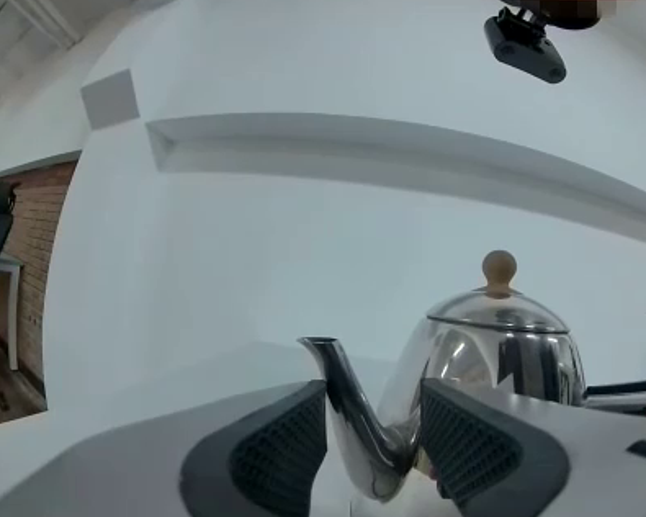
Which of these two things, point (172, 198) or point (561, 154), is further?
point (172, 198)

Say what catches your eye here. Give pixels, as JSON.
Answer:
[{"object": "spout", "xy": [352, 411]}]

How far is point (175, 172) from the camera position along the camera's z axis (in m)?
0.968

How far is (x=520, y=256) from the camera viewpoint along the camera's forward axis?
0.669 m

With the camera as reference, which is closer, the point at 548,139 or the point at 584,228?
the point at 548,139

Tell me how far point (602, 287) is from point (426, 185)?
82.5 cm

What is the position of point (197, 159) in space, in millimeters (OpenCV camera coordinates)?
(-519, -394, 954)

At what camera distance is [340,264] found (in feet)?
2.577

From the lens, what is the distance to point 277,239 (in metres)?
0.838

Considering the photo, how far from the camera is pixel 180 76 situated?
865 mm

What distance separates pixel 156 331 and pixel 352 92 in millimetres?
1096

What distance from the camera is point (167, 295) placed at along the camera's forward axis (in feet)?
2.938

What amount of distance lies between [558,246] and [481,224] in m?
0.327

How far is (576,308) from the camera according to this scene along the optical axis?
0.595 metres

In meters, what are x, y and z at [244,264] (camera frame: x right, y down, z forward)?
(-0.267, 0.019, 0.849)

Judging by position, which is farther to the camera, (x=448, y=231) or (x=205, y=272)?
(x=205, y=272)

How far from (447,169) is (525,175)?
0.316 meters

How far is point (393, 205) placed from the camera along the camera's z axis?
0.779 m
